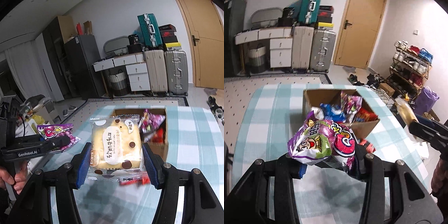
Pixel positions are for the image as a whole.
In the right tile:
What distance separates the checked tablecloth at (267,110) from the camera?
It's roughly 40.4 cm from the lens.
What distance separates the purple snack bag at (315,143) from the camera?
It's roughly 7.3 cm from the lens.
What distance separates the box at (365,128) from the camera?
It's roughly 35.3 cm from the lens.
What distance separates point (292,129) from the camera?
It's roughly 37.7 cm from the lens.
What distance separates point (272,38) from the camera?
It's roughly 117.5 cm from the lens.
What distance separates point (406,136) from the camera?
It's roughly 49.8 cm from the lens.
